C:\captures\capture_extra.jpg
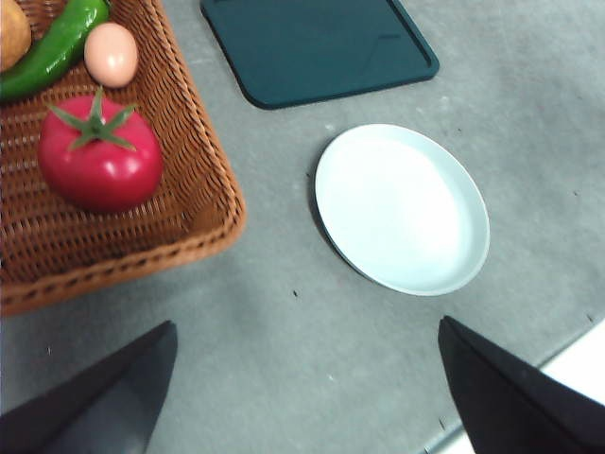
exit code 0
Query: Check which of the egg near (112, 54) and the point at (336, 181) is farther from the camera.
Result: point at (336, 181)
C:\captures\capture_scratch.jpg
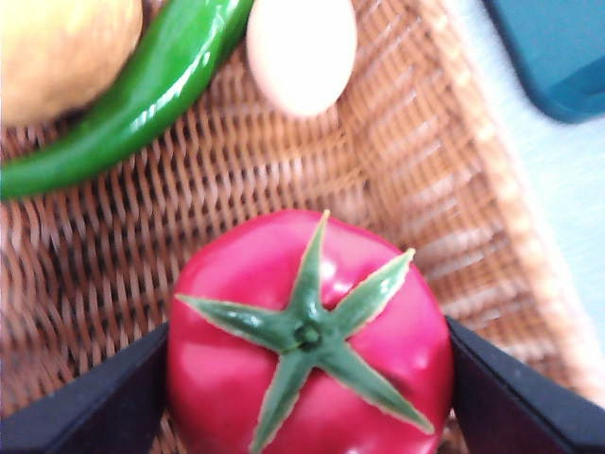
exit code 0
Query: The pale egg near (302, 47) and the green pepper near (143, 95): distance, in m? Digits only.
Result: 0.06
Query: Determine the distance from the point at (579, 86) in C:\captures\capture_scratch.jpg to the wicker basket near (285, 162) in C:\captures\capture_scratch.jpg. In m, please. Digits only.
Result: 0.16
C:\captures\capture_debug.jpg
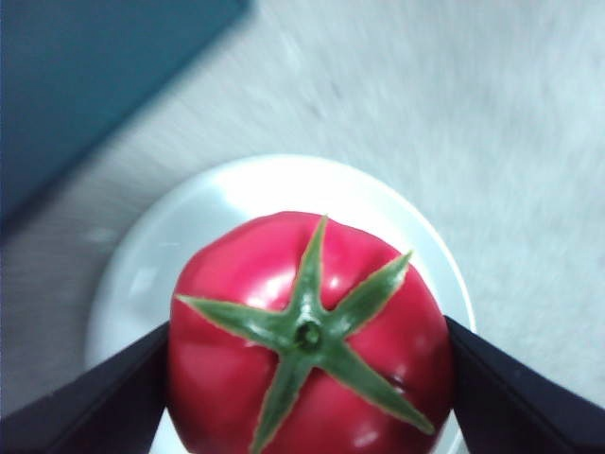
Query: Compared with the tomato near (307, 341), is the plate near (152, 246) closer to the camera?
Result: No
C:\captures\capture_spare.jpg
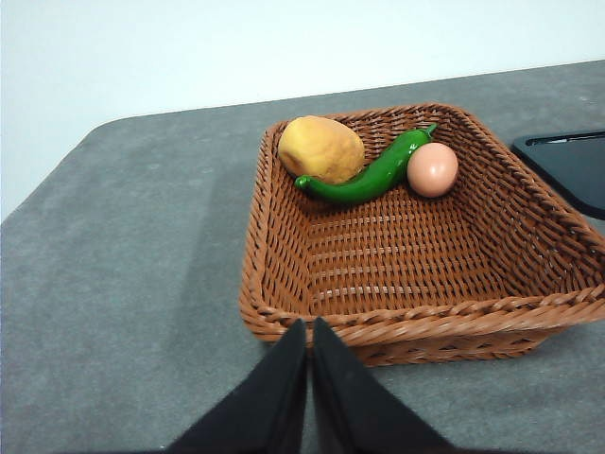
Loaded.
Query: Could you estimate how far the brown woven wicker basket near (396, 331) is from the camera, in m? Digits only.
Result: 0.19
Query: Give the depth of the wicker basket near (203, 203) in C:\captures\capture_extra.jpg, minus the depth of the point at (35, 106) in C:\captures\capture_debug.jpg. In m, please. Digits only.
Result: 0.09
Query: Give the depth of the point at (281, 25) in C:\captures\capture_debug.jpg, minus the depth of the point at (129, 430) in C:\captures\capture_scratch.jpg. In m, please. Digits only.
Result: 0.21
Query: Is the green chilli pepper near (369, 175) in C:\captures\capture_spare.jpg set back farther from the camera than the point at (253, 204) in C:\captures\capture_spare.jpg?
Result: Yes
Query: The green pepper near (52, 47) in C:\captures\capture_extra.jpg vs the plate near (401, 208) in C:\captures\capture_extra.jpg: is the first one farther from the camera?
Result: No
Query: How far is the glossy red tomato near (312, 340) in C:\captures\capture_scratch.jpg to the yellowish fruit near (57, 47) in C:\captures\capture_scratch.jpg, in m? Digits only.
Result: 0.12
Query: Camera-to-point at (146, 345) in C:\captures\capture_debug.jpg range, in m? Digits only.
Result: 0.11
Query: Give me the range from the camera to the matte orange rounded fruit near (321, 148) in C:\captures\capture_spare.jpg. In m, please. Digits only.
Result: 0.35
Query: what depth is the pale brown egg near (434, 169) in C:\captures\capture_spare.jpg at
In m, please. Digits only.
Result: 0.36
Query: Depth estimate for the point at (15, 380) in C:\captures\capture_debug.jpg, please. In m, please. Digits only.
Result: 0.20
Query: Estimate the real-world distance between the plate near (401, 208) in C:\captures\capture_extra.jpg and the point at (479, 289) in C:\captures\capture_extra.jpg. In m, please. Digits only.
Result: 0.11
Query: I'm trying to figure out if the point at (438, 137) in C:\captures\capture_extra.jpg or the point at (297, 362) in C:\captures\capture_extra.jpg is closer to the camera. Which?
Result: point at (297, 362) in C:\captures\capture_extra.jpg
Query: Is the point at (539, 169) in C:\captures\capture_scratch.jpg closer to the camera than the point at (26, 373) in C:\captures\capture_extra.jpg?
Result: Yes
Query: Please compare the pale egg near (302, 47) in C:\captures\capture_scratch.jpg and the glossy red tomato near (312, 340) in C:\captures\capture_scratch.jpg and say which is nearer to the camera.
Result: glossy red tomato
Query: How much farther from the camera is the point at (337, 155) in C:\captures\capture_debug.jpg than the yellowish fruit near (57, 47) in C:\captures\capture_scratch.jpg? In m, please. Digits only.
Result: 0.14
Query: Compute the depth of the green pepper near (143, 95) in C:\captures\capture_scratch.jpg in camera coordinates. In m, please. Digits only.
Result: 0.16
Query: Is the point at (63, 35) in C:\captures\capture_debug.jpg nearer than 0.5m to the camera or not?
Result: Yes
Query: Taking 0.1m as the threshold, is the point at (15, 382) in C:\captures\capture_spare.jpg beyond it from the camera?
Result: Yes
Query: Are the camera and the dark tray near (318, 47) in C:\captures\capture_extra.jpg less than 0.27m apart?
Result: No
